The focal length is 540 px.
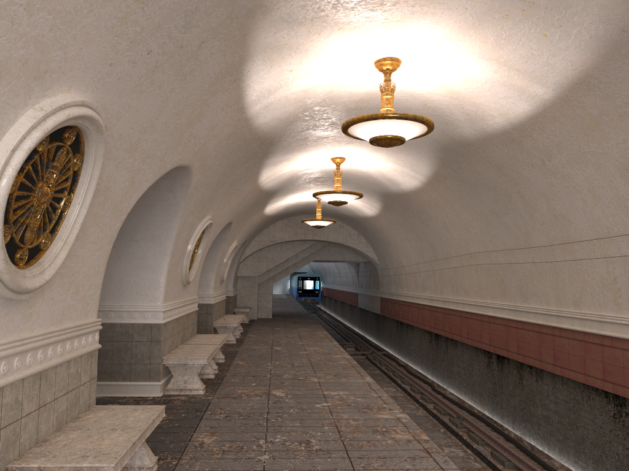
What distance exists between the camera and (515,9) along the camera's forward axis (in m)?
4.62

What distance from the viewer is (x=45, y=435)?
367 cm

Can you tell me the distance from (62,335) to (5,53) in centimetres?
223

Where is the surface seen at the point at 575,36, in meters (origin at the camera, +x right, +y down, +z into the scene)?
(2.23, -1.71, 4.66)

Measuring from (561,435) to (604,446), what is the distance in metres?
1.06

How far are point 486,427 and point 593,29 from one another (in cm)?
749

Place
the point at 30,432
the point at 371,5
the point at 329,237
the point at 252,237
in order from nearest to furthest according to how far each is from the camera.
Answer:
the point at 30,432 < the point at 371,5 < the point at 252,237 < the point at 329,237

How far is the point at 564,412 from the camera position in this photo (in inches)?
307

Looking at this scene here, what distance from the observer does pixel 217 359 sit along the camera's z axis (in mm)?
10354

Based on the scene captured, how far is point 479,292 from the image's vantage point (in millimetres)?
10810

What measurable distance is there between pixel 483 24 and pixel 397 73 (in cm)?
149

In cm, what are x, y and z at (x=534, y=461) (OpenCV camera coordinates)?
(323, 333, 802)

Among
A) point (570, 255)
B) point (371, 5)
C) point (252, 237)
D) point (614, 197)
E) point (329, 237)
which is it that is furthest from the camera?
point (329, 237)

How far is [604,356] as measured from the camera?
22.0ft

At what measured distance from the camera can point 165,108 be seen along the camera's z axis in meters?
4.42

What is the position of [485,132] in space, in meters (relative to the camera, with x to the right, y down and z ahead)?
(2.28, -1.37, 7.25)

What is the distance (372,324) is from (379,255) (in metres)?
4.78

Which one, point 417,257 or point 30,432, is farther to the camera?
point 417,257

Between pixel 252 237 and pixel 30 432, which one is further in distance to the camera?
pixel 252 237

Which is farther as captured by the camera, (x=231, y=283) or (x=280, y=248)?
(x=280, y=248)

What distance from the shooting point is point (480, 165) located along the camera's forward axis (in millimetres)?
8233

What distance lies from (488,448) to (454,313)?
4.12 m

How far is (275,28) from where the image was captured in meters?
4.55
